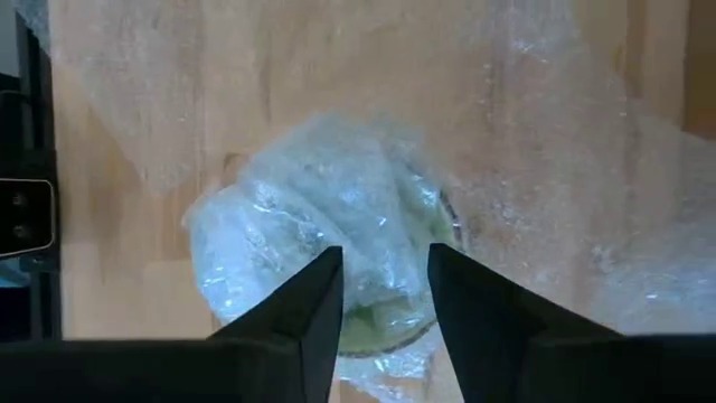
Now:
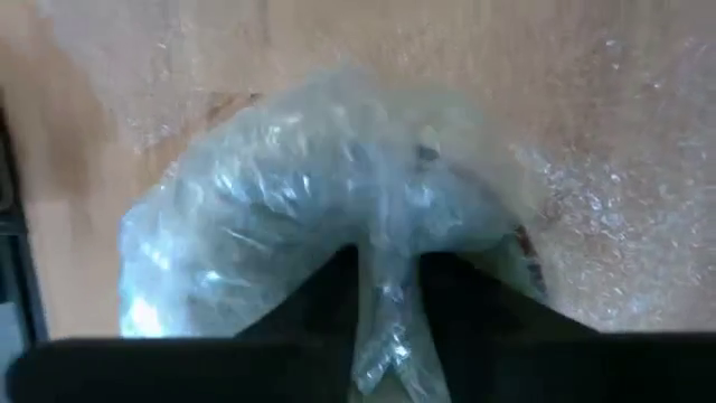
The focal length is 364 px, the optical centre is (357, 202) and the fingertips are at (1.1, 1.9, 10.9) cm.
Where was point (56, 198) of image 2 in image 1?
[90, 240]
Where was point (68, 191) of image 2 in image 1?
[99, 236]
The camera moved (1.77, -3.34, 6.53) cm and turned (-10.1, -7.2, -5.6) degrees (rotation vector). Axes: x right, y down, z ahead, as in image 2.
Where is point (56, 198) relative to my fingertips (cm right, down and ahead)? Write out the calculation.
Same point in image 1: (90, 240)
Lens distortion: small
With the camera's turn undone = (90, 240) rotated by (10.1, 7.2, 5.6) degrees = (155, 153)
Parallax in x = 155 - 56 = 99 px
Pixels from centre = 155 - 357 = -202 px
Depth = (focal length × move right - pixels from centre × move ahead) / parallax = (364 × 1.77 - (-202) × 6.53) / 99 = (644.28 - (-1319.06)) / 99 = 1963.34 / 99 = 19.8 cm
Right of the camera ≈ -16.6 cm
Down from the camera ≈ -0.2 cm
From the fingertips = (right, down, depth) - fingertips = (-16.6, -0.2, 19.8) - (1.1, 1.9, 10.9) = (-17.7, -2.1, 8.9) cm
If I closed now, would that point be between the fingertips? no
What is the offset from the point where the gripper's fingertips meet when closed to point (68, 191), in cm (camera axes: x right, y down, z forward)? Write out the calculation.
Same point in image 1: (99, 236)
Lens distortion: small
With the camera's turn undone = (99, 236) rotated by (10.1, 7.2, 5.6) degrees = (162, 150)
Parallax in x = 162 - 68 = 94 px
Pixels from centre = 162 - 357 = -195 px
Depth = (focal length × move right - pixels from centre × move ahead) / parallax = (364 × 1.77 - (-195) × 6.53) / 94 = (644.28 - (-1273.35)) / 94 = 1917.63 / 94 = 20.4 cm
Right of the camera ≈ -16.4 cm
Down from the camera ≈ -0.6 cm
From the fingertips = (right, down, depth) - fingertips = (-16.4, -0.6, 20.4) - (1.1, 1.9, 10.9) = (-17.5, -2.5, 9.5) cm
If I closed now, would that point be between the fingertips? no
